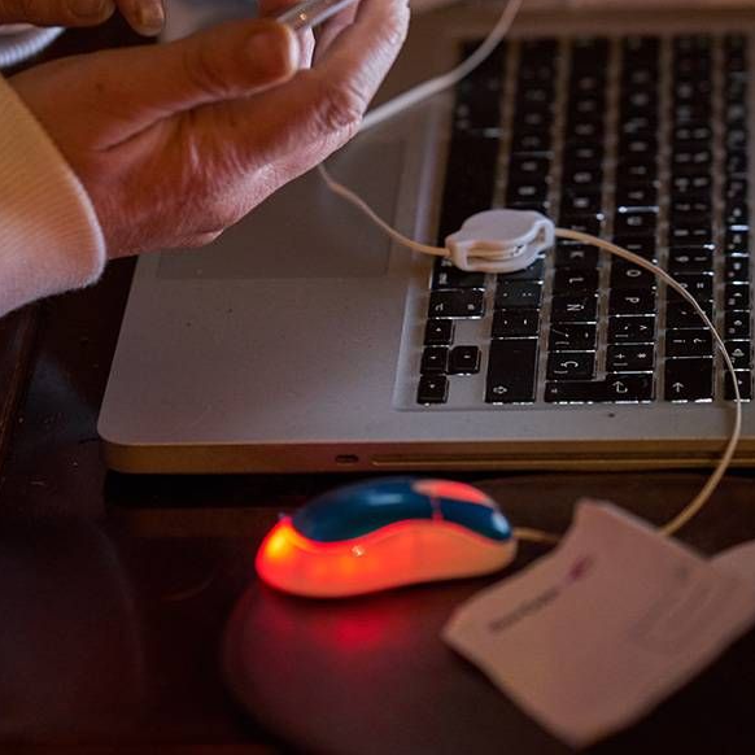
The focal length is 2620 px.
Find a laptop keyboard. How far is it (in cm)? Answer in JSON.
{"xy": [619, 190], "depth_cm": 125.8}
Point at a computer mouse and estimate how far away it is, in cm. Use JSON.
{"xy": [385, 537], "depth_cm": 99.1}
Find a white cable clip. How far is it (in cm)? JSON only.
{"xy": [501, 240], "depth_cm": 118.2}
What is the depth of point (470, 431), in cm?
108.5
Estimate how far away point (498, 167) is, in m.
1.286
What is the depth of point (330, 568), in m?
0.994
